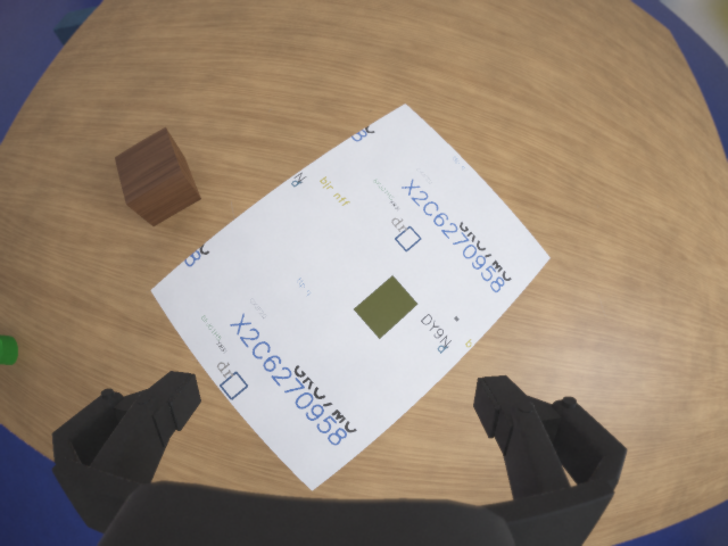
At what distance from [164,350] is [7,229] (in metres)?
0.269

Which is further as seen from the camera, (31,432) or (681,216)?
(681,216)

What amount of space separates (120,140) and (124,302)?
17.2 cm

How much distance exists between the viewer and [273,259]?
270 mm

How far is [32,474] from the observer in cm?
66.9

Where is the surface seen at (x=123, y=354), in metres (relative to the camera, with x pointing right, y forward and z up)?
(-0.203, 0.237, -0.069)

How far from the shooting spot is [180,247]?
0.863 feet

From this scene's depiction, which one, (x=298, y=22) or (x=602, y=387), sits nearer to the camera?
(x=602, y=387)

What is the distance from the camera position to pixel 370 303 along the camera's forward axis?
0.271 m

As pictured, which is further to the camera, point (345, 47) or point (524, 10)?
point (524, 10)

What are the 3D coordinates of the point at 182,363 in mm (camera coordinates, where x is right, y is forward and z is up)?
(-145, 243, -72)

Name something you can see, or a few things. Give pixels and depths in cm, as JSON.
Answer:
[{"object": "block", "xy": [156, 178], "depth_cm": 22.2}, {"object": "cylinder", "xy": [8, 350], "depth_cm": 20.2}]

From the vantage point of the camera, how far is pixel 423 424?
0.255m

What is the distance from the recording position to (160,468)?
220mm

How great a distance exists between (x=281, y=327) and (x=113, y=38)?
0.467 m

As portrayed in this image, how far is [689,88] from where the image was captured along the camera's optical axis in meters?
0.465

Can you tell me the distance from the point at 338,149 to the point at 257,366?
0.199 meters

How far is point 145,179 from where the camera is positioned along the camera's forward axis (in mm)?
220
